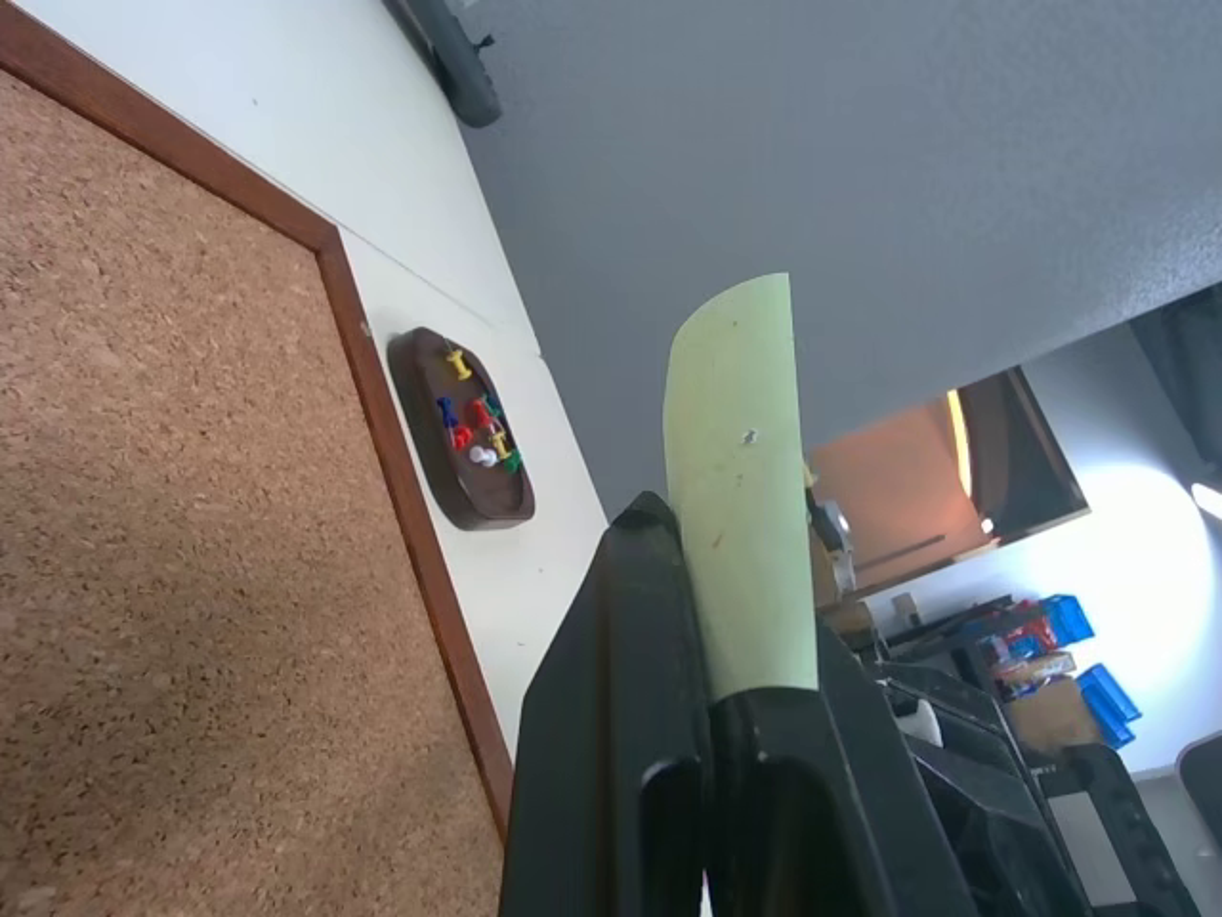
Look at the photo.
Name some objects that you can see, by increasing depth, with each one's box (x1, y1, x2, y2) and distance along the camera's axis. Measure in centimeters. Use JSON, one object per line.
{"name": "cork board", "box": [0, 73, 500, 915], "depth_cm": 14.0}
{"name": "brown tray", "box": [388, 329, 535, 529], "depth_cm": 30.0}

